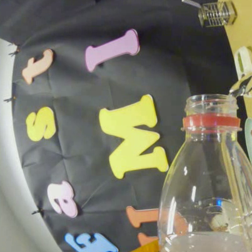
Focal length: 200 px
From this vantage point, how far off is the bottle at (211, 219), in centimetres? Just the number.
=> 7.8
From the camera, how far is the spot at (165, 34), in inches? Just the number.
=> 32.5
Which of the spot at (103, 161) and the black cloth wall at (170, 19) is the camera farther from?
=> spot at (103, 161)
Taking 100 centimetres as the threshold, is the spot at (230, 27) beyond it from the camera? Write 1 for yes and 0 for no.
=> 0
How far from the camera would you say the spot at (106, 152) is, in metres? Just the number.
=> 0.968
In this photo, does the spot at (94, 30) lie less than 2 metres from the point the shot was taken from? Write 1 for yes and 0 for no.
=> 1
